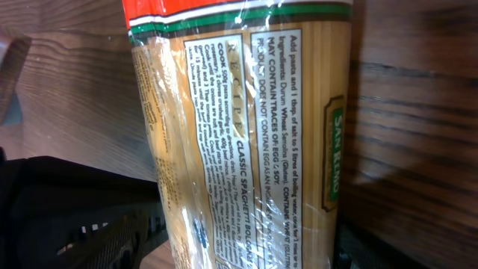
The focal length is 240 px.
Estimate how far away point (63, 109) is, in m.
0.235
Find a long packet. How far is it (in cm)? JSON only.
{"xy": [241, 60], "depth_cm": 6.0}
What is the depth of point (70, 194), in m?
0.103
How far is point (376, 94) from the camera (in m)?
0.075
